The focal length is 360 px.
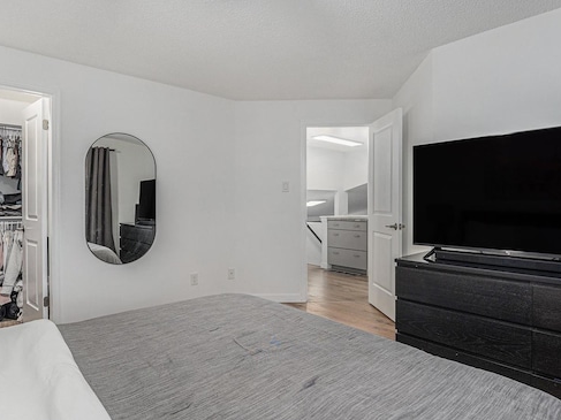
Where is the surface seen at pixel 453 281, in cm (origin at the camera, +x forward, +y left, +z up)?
(200, -98, -40)

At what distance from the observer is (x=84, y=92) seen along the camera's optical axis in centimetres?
311

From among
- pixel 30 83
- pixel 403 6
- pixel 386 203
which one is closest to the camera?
pixel 403 6

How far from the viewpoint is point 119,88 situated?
10.8 ft

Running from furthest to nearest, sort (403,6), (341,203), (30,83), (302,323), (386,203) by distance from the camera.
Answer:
(341,203) → (386,203) → (30,83) → (403,6) → (302,323)

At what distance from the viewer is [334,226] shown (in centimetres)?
602

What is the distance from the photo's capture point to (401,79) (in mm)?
3299

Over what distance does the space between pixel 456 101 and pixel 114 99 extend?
9.36 ft

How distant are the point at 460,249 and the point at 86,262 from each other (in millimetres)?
2905

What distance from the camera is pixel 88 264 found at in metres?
3.14

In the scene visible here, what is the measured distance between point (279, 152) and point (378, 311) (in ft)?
6.60

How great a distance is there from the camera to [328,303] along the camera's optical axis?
4.05 meters

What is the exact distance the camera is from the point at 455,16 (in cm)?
216

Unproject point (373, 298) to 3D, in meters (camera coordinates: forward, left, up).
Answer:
(3.83, -1.00, -0.94)

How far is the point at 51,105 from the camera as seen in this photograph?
9.77 feet

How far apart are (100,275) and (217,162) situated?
159 cm

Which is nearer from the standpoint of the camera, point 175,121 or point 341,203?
point 175,121

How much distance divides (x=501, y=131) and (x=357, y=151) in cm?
453

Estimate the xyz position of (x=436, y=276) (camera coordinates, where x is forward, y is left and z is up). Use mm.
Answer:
(2080, -911, -389)

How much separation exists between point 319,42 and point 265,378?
2.28m

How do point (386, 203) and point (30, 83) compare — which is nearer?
point (30, 83)

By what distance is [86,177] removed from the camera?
3.14 metres

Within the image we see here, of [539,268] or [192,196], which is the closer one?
[539,268]
